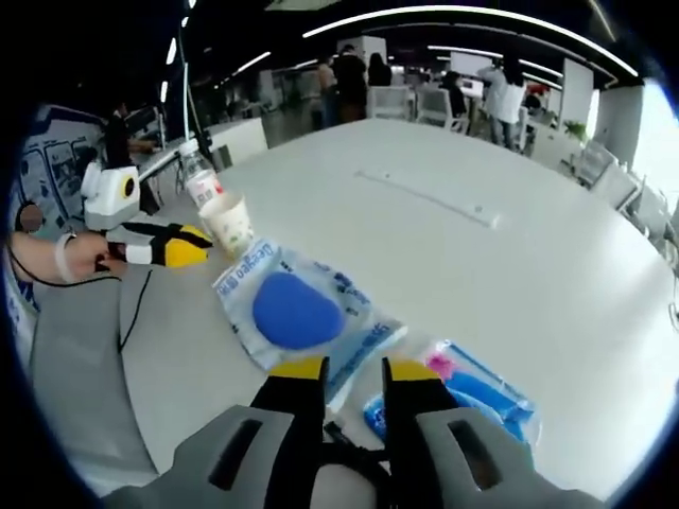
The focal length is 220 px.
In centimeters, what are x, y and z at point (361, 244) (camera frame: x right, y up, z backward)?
(1.4, 1.9, -30.2)

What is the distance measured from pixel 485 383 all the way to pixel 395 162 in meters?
0.492

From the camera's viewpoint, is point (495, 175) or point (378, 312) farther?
point (495, 175)

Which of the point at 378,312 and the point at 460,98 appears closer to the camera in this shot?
the point at 378,312

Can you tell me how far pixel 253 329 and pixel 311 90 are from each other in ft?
16.479

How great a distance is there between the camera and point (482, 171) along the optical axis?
1.522ft

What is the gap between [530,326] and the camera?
0.186 m

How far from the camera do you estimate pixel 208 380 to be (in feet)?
0.573

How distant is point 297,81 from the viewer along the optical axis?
11.542ft

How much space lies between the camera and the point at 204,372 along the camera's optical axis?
0.180 meters

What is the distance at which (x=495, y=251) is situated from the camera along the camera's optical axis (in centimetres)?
27.1

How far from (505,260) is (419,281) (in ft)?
0.452

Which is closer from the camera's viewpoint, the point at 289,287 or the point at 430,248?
the point at 289,287

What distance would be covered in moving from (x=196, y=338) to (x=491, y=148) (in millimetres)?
927

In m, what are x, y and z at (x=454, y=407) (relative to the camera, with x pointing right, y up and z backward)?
(0.038, -0.054, -0.062)

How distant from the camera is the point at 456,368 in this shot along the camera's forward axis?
0.171 meters

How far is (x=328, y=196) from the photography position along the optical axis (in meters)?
0.403

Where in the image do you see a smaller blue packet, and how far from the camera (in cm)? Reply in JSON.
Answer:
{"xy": [464, 399], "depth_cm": 12.6}
